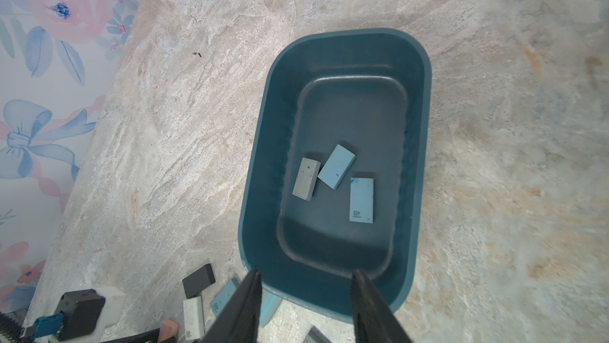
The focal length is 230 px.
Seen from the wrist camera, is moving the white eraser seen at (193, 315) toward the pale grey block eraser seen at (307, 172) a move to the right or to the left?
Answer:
Right
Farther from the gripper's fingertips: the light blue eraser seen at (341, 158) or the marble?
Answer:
The marble
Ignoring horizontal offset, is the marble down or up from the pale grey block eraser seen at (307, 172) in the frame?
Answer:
Down
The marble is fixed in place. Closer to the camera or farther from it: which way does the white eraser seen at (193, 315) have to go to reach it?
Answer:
Closer
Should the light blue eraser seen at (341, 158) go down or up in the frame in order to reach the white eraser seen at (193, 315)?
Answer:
Down
